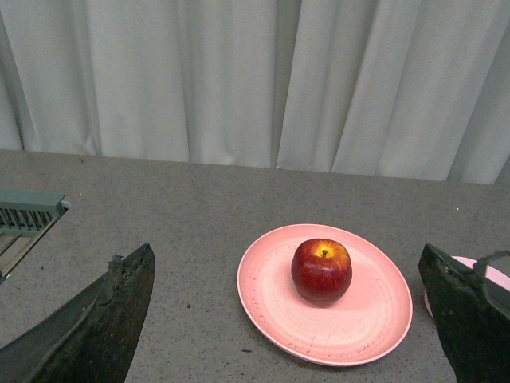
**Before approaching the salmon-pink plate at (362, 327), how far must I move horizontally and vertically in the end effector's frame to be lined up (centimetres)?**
12.4 cm right, 27.1 cm down

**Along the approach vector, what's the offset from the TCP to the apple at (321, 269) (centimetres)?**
roughly 20.7 cm

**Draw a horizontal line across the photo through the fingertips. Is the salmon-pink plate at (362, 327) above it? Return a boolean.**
false

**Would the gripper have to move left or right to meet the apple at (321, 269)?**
right

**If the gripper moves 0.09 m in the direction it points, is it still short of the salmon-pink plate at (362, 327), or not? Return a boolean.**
true

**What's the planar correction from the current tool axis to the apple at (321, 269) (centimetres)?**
7.1 cm right, 20.0 cm down

